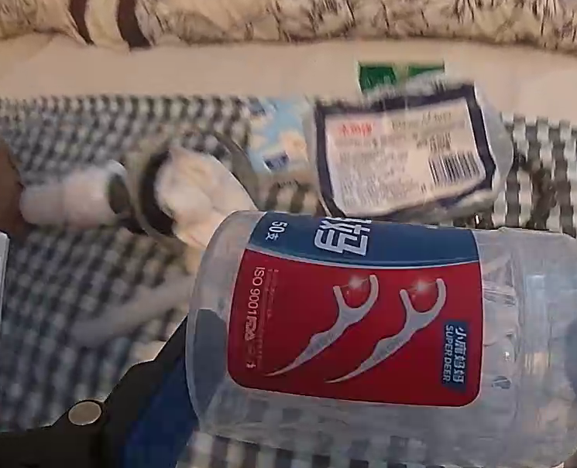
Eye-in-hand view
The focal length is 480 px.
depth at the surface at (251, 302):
3.8 inches
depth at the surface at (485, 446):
3.4 inches
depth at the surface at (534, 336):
3.3 inches
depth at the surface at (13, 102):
19.0 inches
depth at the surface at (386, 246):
3.9 inches
